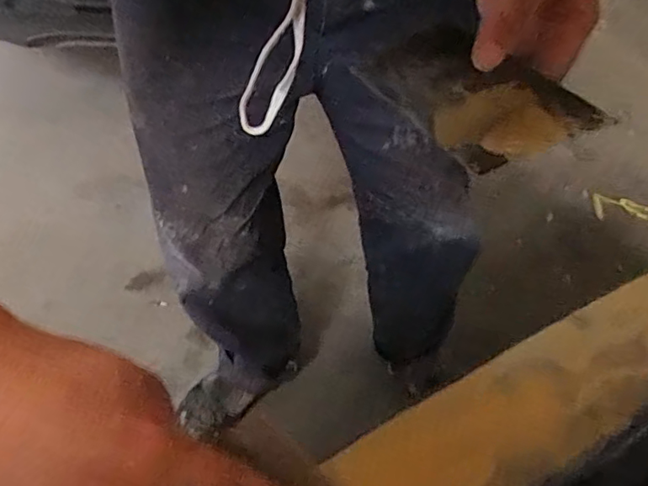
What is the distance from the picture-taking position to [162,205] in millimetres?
609

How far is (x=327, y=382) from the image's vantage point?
3.402 feet

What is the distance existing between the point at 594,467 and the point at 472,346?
3.583 ft

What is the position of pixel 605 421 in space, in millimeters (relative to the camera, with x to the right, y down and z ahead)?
(150, 95, 291)

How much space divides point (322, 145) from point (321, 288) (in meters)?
0.418

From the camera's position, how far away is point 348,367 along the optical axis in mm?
1042

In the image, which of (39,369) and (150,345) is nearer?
(39,369)

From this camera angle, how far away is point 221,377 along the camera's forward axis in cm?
92.7

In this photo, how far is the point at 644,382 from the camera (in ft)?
1.011

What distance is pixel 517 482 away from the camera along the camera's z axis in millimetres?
270

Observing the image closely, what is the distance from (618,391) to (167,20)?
0.474 meters

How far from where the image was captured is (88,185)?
1372 mm

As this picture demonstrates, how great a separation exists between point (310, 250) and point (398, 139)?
2.155 ft

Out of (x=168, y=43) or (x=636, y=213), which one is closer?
(x=168, y=43)

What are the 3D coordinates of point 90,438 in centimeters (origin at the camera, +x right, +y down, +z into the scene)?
(-8.4, 7.1, 19.7)

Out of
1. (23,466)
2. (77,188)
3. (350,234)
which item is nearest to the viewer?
(23,466)

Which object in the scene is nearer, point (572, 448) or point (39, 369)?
point (39, 369)

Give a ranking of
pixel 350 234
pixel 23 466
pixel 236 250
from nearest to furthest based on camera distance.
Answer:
pixel 23 466
pixel 236 250
pixel 350 234

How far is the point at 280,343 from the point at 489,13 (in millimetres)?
674

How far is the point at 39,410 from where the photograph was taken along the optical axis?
7.85 inches

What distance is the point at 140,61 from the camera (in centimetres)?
53.8

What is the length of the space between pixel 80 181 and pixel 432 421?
4.277 feet

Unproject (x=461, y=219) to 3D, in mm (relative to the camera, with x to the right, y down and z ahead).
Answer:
(182, -31, 723)
